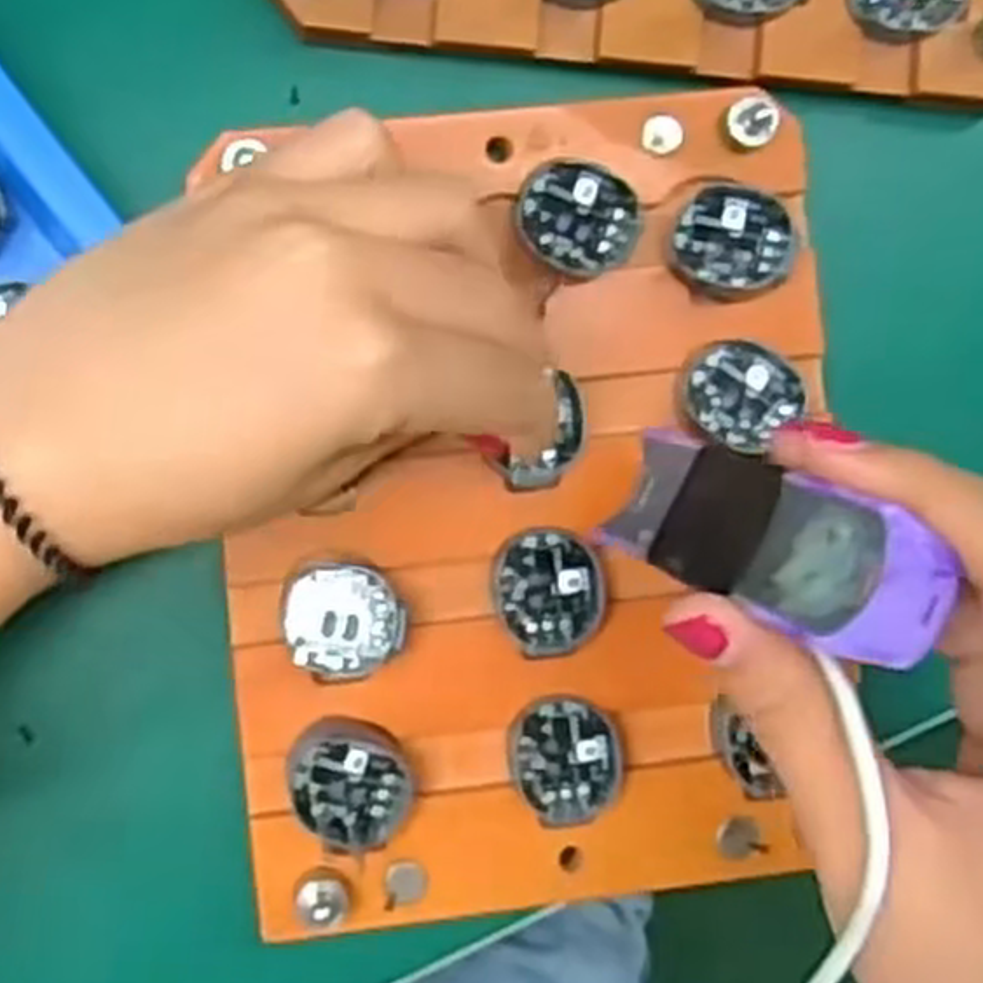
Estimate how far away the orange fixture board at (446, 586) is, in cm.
31.6
